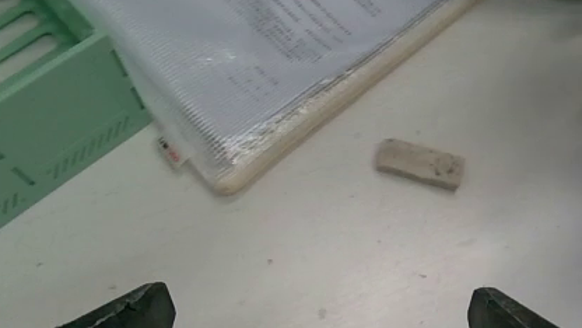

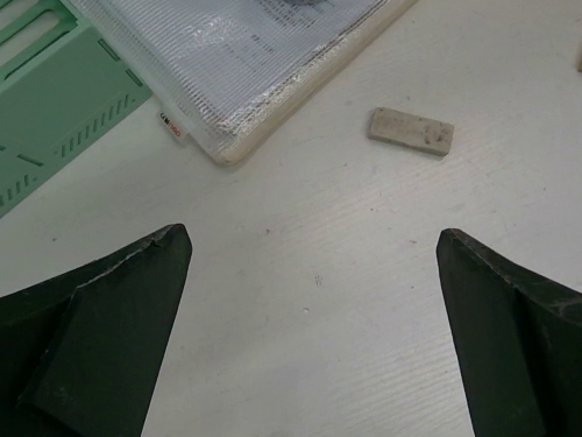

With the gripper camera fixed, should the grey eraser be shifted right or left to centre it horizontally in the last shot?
left
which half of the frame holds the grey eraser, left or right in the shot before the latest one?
right
